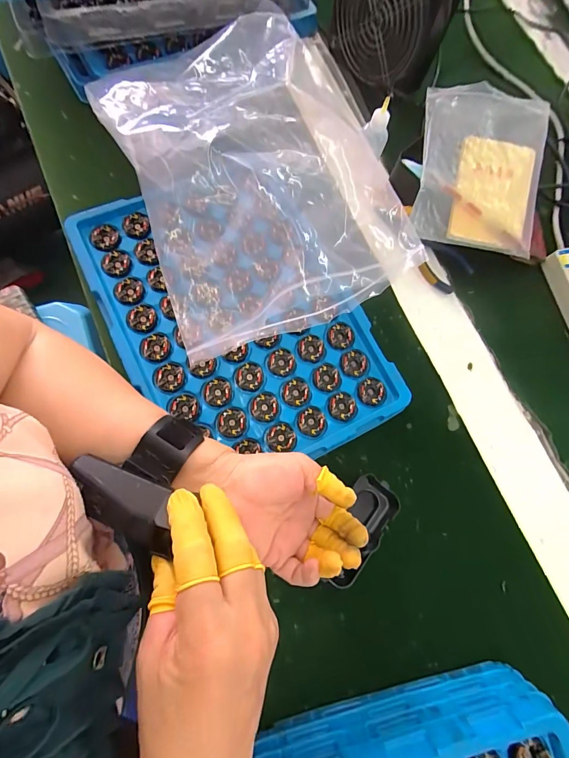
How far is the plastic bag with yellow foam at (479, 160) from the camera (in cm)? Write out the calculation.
Endpoints: (487, 82), (465, 246)
Actual size ≈ 20.0 cm
Apparent size = √((487 - 465)² + (246 - 82)²) = 165 px
Focal length ≈ 350 px
Distance = focal length · actual size / apparent size = 350 · 20.0 / 165 = 42.4 cm
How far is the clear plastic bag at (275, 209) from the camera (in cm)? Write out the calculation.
Endpoints: (200, 44), (324, 323)
Actual size ≈ 35.1 cm
Apparent size = √((324 - 200)² + (323 - 44)²) = 305 px
Distance = focal length · actual size / apparent size = 350 · 35.1 / 305 = 40.3 cm
